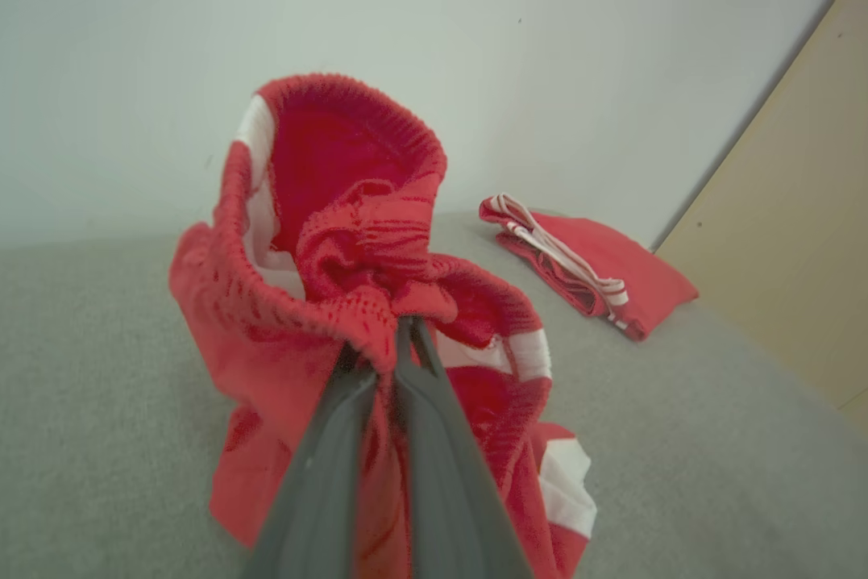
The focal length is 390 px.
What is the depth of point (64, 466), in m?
0.145
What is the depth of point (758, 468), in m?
0.266
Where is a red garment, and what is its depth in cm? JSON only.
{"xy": [617, 283], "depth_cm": 32.1}
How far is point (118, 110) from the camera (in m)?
0.354
